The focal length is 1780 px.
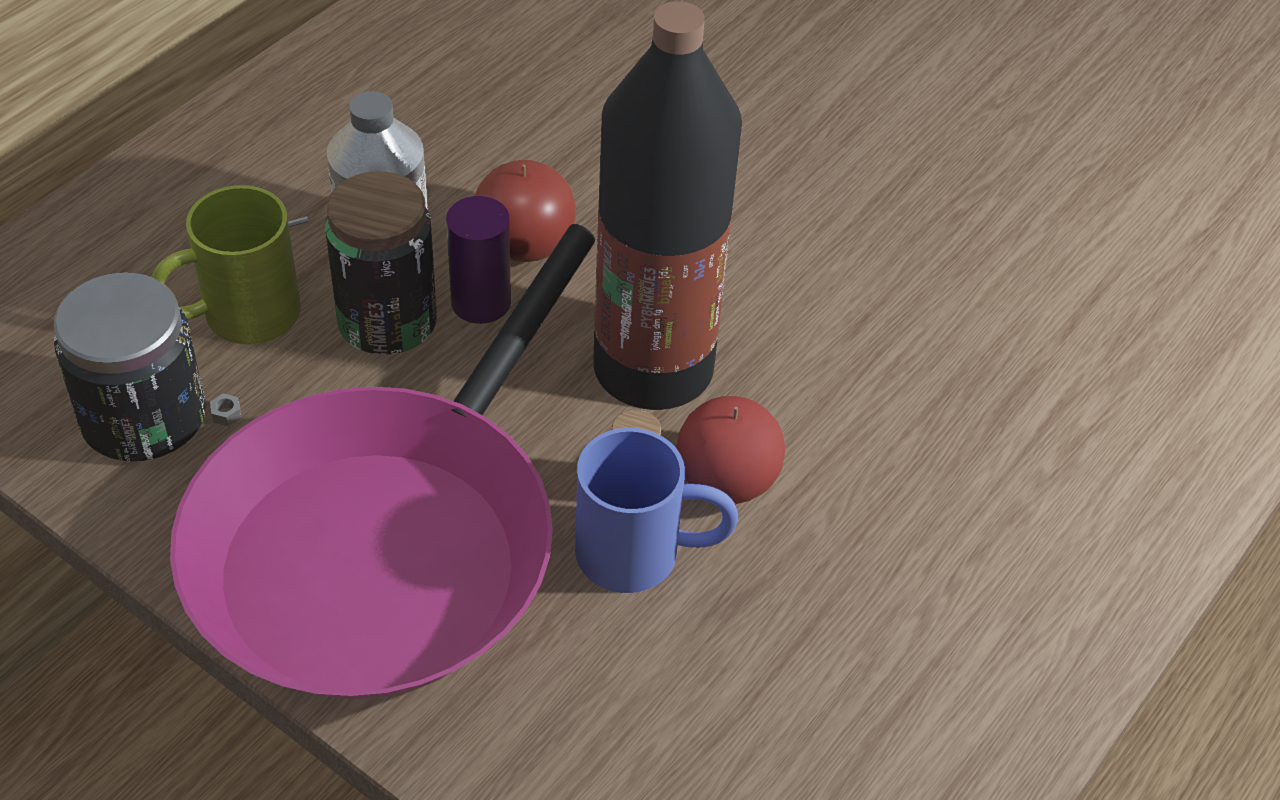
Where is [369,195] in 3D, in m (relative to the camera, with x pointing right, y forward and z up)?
(-0.185, 1.214, 0.140)

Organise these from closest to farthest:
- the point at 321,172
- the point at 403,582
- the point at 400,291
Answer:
the point at 403,582 < the point at 400,291 < the point at 321,172

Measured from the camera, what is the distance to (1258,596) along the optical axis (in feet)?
6.684

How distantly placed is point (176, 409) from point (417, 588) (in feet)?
0.673

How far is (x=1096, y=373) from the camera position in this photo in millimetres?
1300

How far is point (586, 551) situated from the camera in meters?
1.145

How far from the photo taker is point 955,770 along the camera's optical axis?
108.6 centimetres

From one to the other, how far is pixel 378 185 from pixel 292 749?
33.07 inches

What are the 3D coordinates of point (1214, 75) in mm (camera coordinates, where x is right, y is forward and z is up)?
(494, 1527, 279)

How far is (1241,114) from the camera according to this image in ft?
4.906

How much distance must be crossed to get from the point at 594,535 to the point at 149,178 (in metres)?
0.513

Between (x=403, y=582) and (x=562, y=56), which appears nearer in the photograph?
(x=403, y=582)

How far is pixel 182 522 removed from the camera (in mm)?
1128

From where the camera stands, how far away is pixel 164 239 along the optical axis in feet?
4.421

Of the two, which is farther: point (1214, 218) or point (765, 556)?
point (1214, 218)

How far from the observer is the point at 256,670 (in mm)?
1060

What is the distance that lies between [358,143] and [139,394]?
23.9cm

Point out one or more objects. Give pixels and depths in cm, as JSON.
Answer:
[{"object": "jar", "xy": [381, 262], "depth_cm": 120.3}, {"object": "bottle", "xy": [664, 218], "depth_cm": 111.6}]
